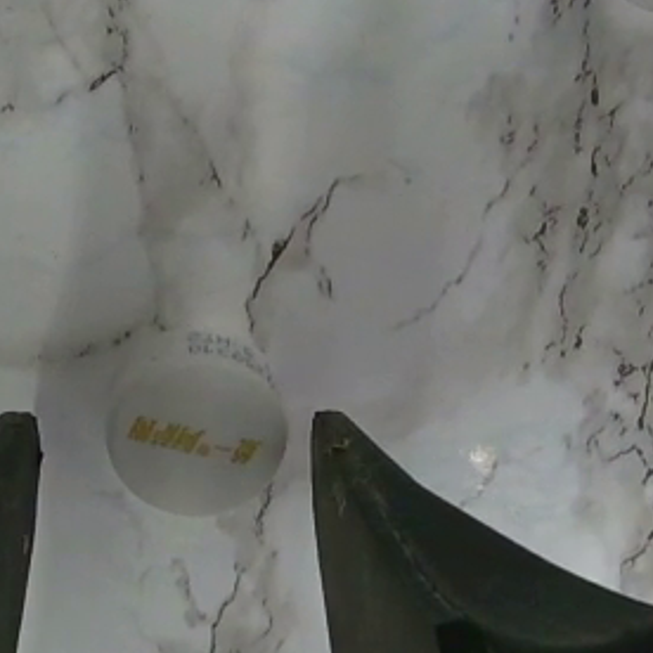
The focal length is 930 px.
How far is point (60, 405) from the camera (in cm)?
15.9
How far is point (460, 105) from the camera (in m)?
0.143
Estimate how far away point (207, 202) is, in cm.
14.7
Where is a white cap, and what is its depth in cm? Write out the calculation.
Location: (195, 415)
Edge pixels: (197, 332), (197, 514)
Apparent size = 514 - 332 = 182 px
Actual size ≈ 3.1 cm
Depth = focal length · actual size / apparent size = 930 · 3.1 / 182 = 15.8 cm
